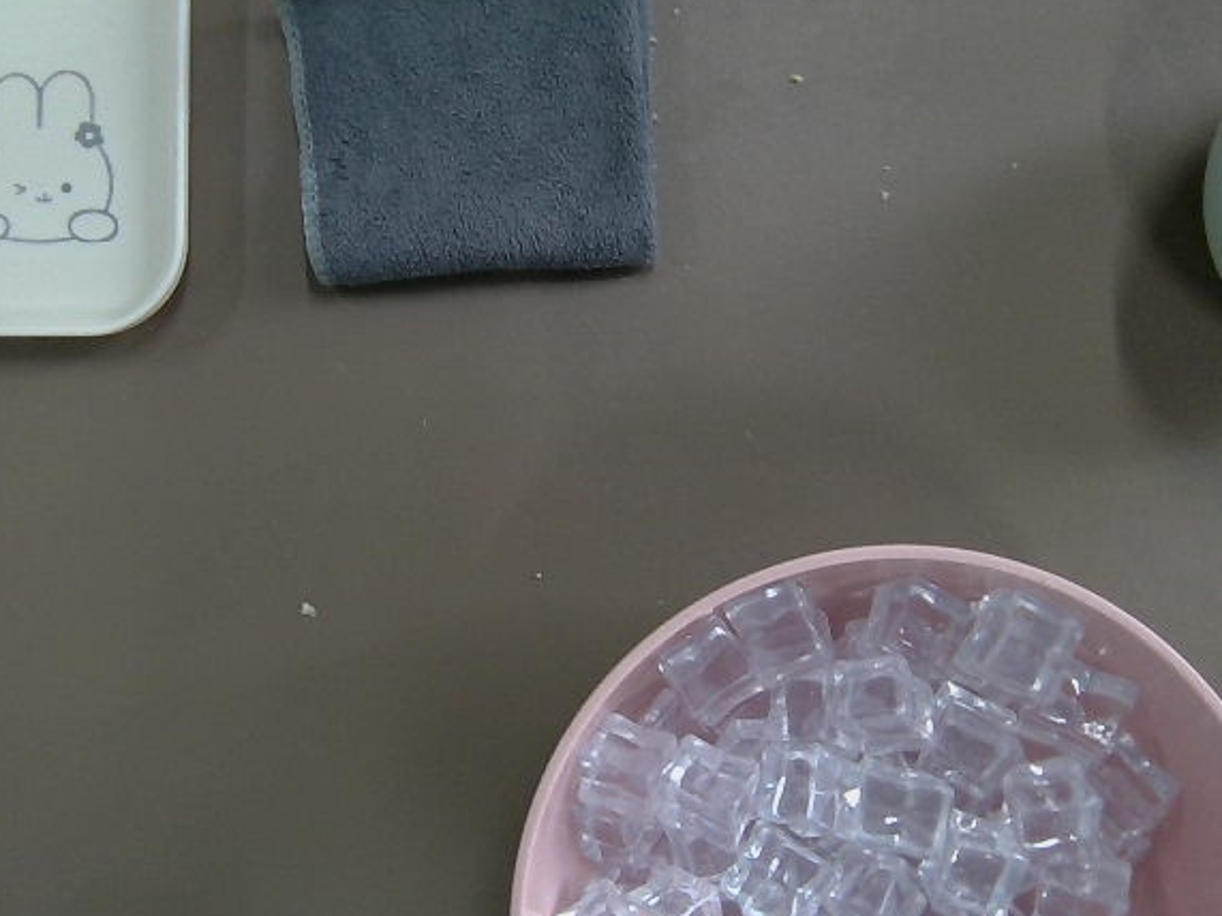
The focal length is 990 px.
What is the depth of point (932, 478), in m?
0.348
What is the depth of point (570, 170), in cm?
34.5
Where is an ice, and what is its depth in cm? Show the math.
Position in the image: (972, 872)
Opposite edges: (936, 849), (1017, 889)
Apparent size = √((1017 - 936)² + (889 - 849)²) = 90 px
Actual size ≈ 2.6 cm
Depth = focal length × actual size / apparent size = 990 × 2.6 / 90 = 28.6 cm
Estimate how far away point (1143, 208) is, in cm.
34.6
